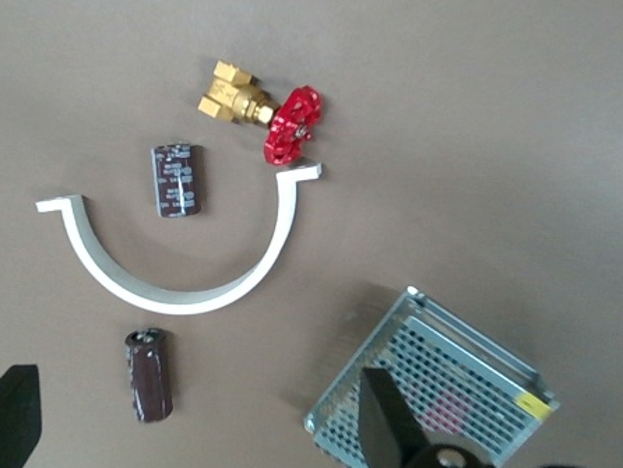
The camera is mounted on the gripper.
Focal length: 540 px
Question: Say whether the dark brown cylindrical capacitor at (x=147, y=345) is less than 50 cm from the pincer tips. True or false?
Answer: true

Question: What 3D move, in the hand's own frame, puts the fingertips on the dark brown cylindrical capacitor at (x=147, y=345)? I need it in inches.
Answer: It's 2.0 in left, 2.6 in down and 8.6 in forward in the gripper's frame.

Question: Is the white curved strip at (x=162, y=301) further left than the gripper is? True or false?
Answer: true

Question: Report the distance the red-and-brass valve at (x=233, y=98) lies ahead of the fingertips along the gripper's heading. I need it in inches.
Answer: 7.2 in more.

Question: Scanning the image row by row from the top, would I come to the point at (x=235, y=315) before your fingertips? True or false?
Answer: True.

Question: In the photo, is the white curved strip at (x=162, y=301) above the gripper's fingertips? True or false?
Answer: True.

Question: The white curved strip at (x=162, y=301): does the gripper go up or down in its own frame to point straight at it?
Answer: For pointing at the white curved strip at (x=162, y=301), the required vertical shift in the gripper's frame is down.

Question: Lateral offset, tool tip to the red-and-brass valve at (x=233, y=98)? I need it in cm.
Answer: Best guess: 1.0 cm right.

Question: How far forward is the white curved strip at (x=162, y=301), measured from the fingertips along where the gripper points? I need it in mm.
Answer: The white curved strip at (x=162, y=301): 213 mm.

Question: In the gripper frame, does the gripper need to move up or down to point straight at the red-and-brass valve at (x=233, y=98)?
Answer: In the end effector's frame, the vertical direction toward the red-and-brass valve at (x=233, y=98) is up.

